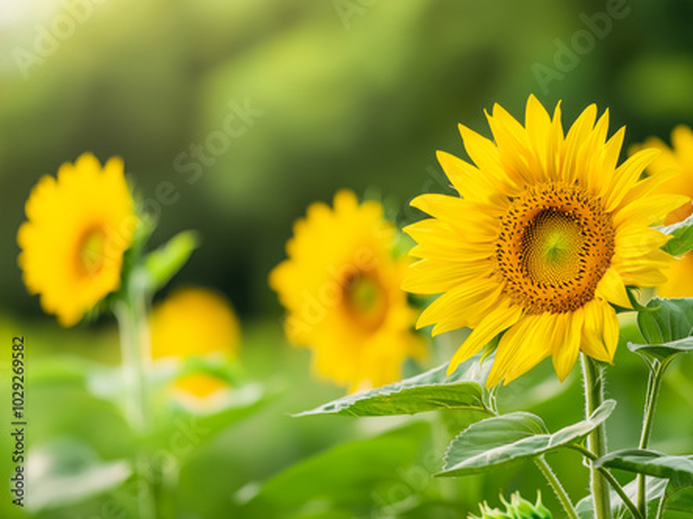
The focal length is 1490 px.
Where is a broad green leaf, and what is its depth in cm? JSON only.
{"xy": [420, 393], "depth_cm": 86.4}
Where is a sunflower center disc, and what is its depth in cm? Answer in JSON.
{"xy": [554, 247], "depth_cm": 90.4}
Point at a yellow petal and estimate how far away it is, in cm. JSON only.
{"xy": [485, 333], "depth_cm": 87.8}
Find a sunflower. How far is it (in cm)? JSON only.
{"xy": [540, 239], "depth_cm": 91.6}
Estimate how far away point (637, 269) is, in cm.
83.6
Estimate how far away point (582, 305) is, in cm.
87.2
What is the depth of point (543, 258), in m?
0.905
